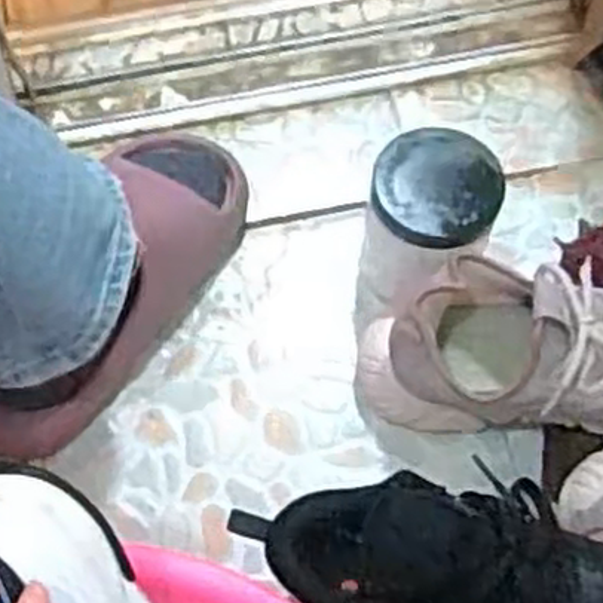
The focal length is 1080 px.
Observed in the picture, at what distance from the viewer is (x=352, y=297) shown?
2.492ft

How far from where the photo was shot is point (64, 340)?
1.938 ft

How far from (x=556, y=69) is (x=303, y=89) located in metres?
0.192

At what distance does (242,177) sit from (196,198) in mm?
56

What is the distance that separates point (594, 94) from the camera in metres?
0.829

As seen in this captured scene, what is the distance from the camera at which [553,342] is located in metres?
0.613

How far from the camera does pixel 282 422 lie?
0.715 metres

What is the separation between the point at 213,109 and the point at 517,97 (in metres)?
0.228

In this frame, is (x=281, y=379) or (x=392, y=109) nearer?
(x=281, y=379)

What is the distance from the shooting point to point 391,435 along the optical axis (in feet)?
2.333

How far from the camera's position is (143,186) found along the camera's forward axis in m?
0.702

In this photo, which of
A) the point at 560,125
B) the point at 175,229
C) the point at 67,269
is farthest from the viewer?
the point at 560,125

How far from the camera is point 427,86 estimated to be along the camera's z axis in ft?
2.705

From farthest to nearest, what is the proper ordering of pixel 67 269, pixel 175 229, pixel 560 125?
pixel 560 125 > pixel 175 229 > pixel 67 269

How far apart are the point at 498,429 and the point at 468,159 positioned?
176 millimetres

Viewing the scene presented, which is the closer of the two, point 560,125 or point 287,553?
point 287,553

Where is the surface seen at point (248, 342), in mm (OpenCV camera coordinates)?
(-36, 28, 734)

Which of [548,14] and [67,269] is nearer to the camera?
[67,269]

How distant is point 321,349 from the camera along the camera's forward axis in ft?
2.427

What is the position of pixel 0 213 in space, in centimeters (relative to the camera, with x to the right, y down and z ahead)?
(-14.6, -4.3, 51.6)

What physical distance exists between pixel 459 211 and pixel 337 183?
141mm

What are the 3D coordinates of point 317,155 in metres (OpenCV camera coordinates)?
(0.011, -0.107, 0.799)

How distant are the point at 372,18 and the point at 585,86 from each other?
172mm
